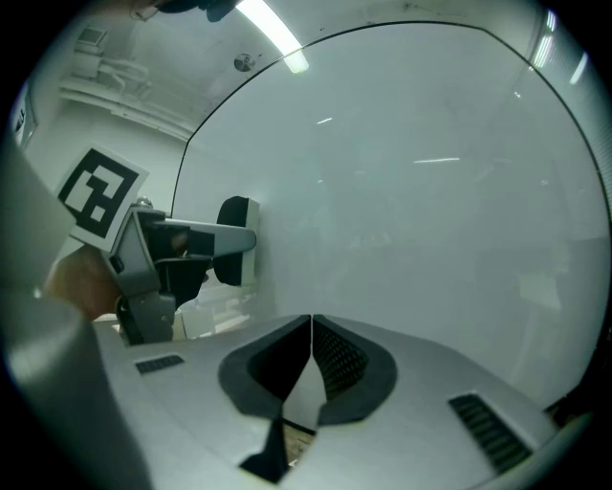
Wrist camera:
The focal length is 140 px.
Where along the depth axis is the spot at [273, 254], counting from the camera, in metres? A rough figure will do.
about 0.18 metres
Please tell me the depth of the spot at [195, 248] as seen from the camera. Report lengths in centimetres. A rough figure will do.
about 11 centimetres
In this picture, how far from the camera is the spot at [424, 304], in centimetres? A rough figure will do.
about 10 centimetres
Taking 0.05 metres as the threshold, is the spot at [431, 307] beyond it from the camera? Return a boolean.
true
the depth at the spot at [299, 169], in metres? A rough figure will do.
about 0.17 metres
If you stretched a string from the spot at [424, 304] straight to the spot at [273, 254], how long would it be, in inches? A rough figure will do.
about 7 inches
